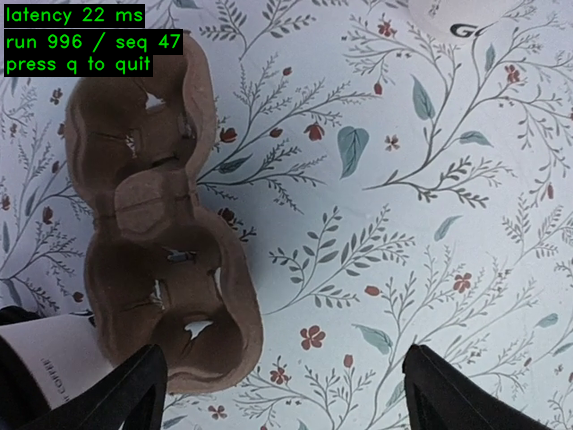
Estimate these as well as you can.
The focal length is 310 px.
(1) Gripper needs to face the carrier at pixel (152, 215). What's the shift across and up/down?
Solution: 69 millimetres to the left; 20 millimetres up.
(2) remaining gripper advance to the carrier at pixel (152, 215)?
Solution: 71 millimetres.
